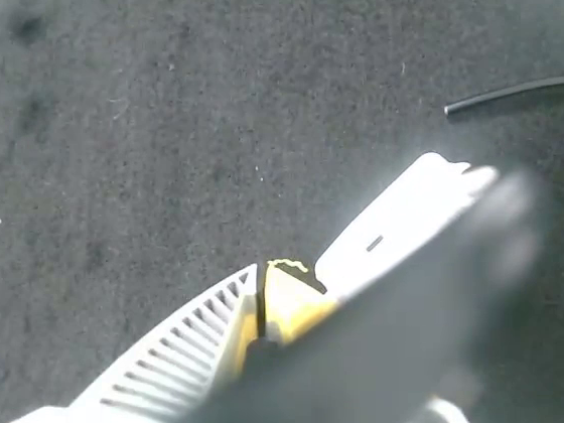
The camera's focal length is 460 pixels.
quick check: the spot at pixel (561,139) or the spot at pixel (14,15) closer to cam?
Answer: spot at pixel (561,139)
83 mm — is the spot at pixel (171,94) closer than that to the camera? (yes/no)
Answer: No.
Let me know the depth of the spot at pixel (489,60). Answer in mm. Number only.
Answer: 155
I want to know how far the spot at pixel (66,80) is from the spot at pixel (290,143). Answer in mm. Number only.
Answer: 90
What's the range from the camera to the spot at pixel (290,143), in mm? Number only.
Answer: 158
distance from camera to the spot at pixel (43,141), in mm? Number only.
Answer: 171
